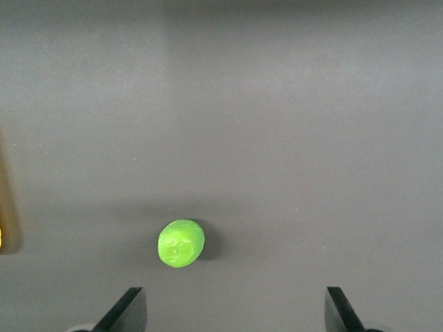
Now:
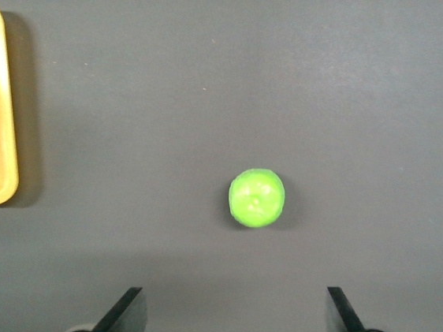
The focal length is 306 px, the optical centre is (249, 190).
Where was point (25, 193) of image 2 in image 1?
[9, 244]
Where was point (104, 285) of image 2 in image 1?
[80, 305]
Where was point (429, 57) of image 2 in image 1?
[312, 120]
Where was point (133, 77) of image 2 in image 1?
[77, 152]
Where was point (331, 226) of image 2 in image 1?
[246, 254]
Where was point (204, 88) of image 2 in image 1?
[134, 157]
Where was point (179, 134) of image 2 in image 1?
[119, 193]
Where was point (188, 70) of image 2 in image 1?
[119, 144]
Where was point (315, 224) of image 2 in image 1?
[233, 253]
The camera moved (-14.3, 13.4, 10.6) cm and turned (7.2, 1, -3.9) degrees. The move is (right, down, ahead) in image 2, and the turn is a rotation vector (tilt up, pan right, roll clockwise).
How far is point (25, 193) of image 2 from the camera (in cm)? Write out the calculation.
Match in image 1: (9, 244)
Lens distortion: small
Corrected for the turn = (9, 244) rotated by (-7.2, -1, 3.9) degrees = (-11, 268)
Shift in y = 268 - 193 = 75 px
Pixels from centre = 268 - 190 = 78 px
Depth = (focal length × move down - pixels from centre × move ahead) / shift = (306 × 13.4 - 78 × 10.6) / 75 = (4100.4 - 826.8) / 75 = 3273.6 / 75 = 43.6 cm
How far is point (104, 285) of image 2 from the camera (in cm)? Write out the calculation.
Match in image 1: (80, 305)
Lens distortion: small
Corrected for the turn = (80, 305) rotated by (-7.2, -1, 3.9) degrees = (54, 340)
Shift in y = 340 - 285 = 55 px
Pixels from centre = 340 - 190 = 150 px
Depth = (focal length × move down - pixels from centre × move ahead) / shift = (306 × 13.4 - 150 × 10.6) / 55 = (4100.4 - 1590) / 55 = 2510.4 / 55 = 45.6 cm
